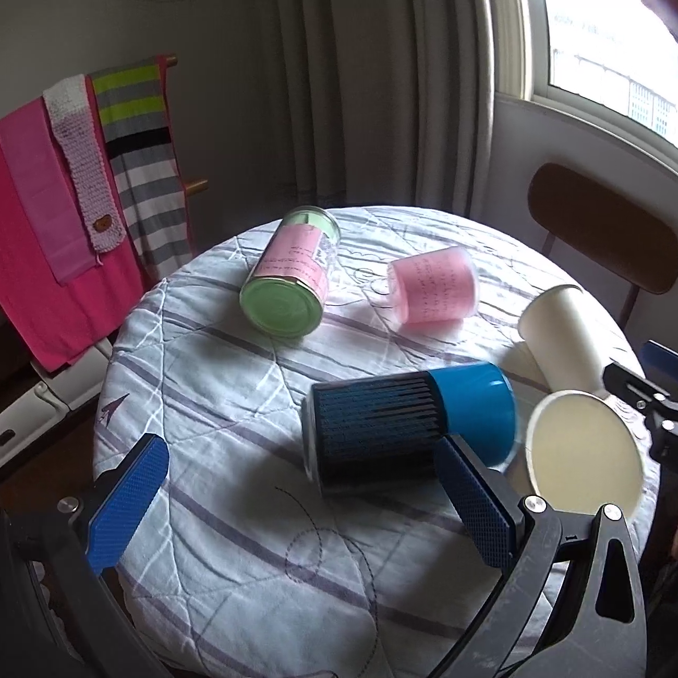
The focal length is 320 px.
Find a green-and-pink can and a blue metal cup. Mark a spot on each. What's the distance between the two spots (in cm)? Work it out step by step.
Green-and-pink can: pixel (291, 279), depth ~ 22.6 cm
Blue metal cup: pixel (411, 418), depth ~ 14.0 cm
Gap in the image plane ~ 9.9 cm
Depth gap = 22.6 - 14.0 = 8.6 cm
Straight-line distance = sqrt(gap in the image plane**2 + depth gap**2) = sqrt(9.9**2 + 8.6**2) = 13.1 cm
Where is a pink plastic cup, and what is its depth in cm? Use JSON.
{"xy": [434, 292], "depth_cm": 23.2}
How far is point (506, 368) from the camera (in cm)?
21.8
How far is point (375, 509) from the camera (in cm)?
16.3
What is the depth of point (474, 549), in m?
0.134
